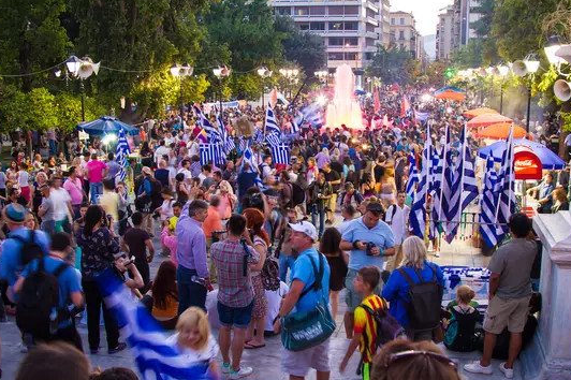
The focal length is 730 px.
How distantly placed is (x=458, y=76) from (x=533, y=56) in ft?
133

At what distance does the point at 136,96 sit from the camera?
31200mm

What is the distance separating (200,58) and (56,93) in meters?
14.9

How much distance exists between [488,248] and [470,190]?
207cm

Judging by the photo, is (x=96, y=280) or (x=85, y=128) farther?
(x=85, y=128)

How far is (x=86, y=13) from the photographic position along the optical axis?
29.8 meters

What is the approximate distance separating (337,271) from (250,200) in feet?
9.57

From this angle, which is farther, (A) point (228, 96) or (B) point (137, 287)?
(A) point (228, 96)

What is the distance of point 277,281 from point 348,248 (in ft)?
2.73

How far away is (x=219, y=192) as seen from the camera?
1202cm

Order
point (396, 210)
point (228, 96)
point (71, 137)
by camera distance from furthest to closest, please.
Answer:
point (228, 96)
point (71, 137)
point (396, 210)

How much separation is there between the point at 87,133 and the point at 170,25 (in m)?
8.96

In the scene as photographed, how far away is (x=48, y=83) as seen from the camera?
2869 cm

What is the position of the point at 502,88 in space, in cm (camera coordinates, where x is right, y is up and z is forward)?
(897, 419, 3022)

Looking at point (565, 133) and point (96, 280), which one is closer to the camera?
point (96, 280)

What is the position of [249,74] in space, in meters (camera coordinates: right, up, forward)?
(-2.36, 7.57, 48.15)

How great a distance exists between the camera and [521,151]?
14131 millimetres

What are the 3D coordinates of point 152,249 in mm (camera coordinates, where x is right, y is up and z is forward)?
(-1604, -721, 8884)

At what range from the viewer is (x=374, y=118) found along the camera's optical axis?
117ft

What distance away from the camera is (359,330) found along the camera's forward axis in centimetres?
552

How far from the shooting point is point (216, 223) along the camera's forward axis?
10435 mm

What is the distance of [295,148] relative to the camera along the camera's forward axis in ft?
65.8

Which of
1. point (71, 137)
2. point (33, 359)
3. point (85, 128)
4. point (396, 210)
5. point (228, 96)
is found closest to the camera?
point (33, 359)
